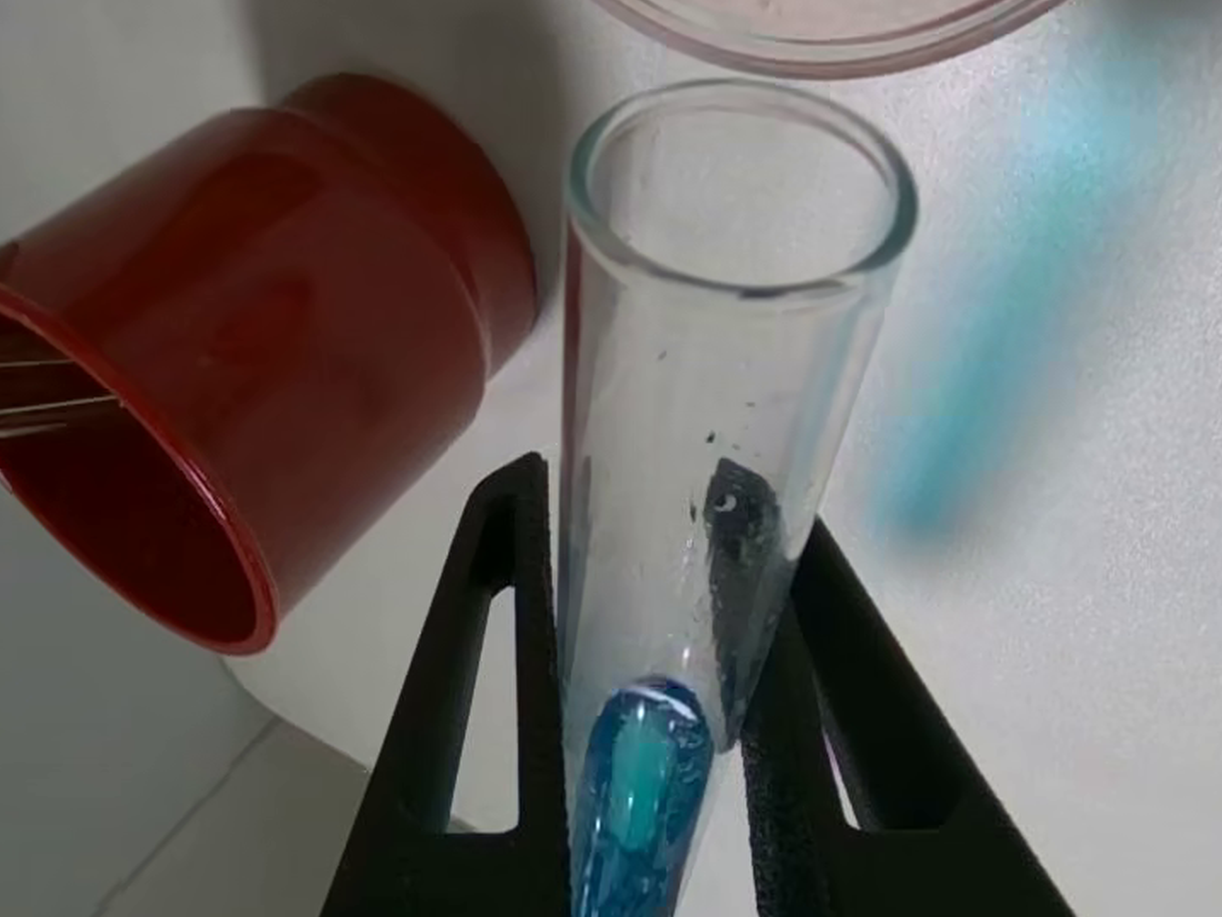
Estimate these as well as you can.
How broad is the red cup at pixel (280, 285)? (Unit: centimeters) Roughly is fine. Spell it out.
Seven centimetres
Please tell me how long the red cup at pixel (280, 285) is. (Unit: centimeters) Roughly is fine. Spell it out.
Eleven centimetres
Range to the red cup at pixel (280, 285)? (Unit: centimeters) Roughly is fine. Spell it out.
Eighteen centimetres
